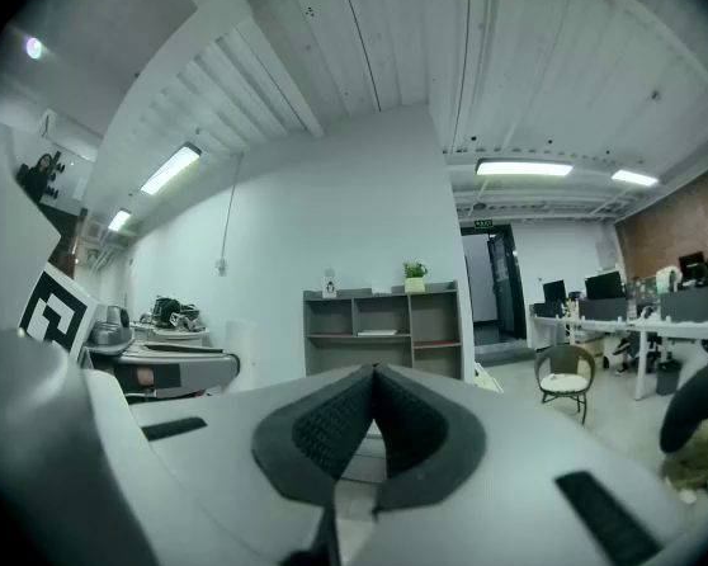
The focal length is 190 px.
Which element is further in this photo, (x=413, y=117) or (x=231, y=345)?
(x=413, y=117)

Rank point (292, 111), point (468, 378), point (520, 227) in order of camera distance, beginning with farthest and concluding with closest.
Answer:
point (520, 227) → point (292, 111) → point (468, 378)

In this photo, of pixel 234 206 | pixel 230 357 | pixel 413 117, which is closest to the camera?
pixel 230 357

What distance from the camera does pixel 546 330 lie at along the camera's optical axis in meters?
2.463

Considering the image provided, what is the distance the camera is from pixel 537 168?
3.825ft

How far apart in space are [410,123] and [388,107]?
314mm

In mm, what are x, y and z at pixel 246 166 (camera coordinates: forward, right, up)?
(1647, -1118, 1159)

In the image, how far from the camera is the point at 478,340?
126.04 inches

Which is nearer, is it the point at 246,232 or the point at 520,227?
the point at 246,232

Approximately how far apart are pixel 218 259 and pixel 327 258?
3.586 feet

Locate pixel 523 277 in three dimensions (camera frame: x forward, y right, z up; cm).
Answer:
(276.8, 312.5, 7.2)

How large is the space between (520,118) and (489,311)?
3666mm

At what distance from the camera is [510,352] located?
2.661 meters

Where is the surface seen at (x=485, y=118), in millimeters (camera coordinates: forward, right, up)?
(1187, 1203, 1553)

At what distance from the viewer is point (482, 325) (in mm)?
3590

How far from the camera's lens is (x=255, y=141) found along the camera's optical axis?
162.4 cm

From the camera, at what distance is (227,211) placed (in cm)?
162.6

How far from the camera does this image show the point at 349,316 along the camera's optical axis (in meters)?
1.122

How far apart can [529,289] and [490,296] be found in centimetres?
95.1

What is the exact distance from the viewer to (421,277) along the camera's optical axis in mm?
933

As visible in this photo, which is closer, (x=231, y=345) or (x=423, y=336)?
(x=231, y=345)

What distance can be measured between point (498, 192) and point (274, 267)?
2927 mm

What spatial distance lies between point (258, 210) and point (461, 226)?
3381 millimetres
